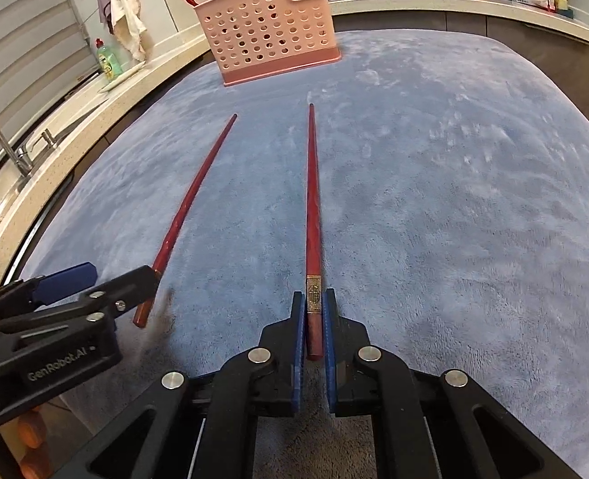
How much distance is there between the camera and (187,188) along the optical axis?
22.9cm

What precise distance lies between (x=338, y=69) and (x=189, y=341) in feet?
1.141

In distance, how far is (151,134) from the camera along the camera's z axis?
0.349 metres

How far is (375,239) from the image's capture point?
0.149 m

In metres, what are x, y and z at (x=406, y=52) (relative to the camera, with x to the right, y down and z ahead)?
(0.159, -0.272, 0.317)

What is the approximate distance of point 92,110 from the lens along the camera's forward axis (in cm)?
53.1

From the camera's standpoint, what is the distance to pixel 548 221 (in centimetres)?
11.8

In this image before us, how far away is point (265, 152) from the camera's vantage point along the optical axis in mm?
228

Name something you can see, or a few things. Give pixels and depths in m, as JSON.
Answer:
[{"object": "pink perforated utensil basket", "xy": [265, 33], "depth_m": 0.308}]

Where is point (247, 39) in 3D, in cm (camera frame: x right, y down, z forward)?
(-7.2, -27.9, 31.7)

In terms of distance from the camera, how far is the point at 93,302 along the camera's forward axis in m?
0.098

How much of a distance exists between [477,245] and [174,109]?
0.447 m

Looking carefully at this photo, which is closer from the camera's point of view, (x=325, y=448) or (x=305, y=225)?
(x=325, y=448)

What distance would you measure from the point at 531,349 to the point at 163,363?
0.191 m

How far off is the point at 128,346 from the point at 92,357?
77 mm

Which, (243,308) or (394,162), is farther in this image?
(394,162)

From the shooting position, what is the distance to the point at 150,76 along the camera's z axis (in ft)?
1.648

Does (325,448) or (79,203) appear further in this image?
(79,203)
